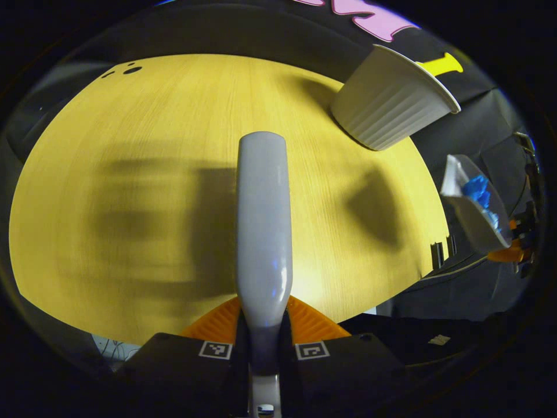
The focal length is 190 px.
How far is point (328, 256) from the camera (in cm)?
20.9
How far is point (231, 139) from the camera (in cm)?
22.4
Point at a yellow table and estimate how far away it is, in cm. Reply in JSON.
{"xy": [138, 116], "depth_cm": 19.2}
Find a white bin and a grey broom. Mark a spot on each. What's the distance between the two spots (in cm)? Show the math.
White bin: pixel (387, 110), depth ≈ 21.6 cm
Grey broom: pixel (264, 226), depth ≈ 11.1 cm
Gap across the image ≈ 28.9 cm
Depth gap = 21.6 − 11.1 = 10.5 cm
Straight-line distance = √(gap across the image² + depth gap²) = √(28.9² + 10.5²) = 30.7 cm
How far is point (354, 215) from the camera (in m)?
0.24
